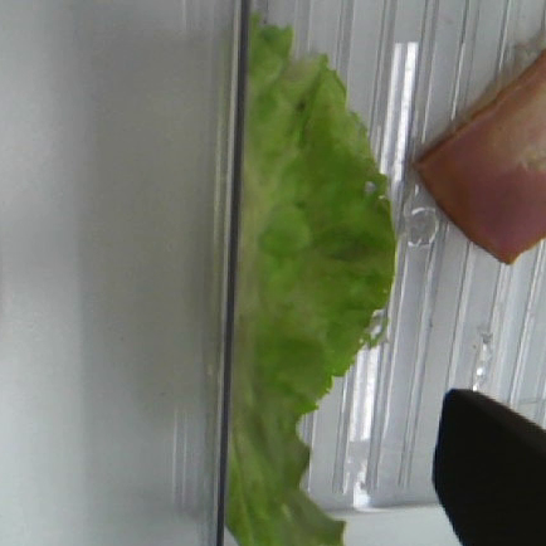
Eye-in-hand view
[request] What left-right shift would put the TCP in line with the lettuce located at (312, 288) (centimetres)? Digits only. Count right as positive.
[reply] 3.4
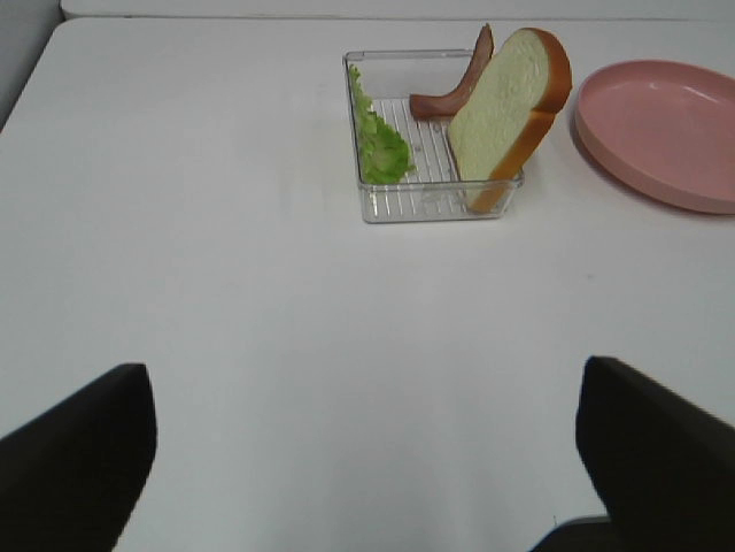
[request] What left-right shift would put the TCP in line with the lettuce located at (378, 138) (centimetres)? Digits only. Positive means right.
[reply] 1.9
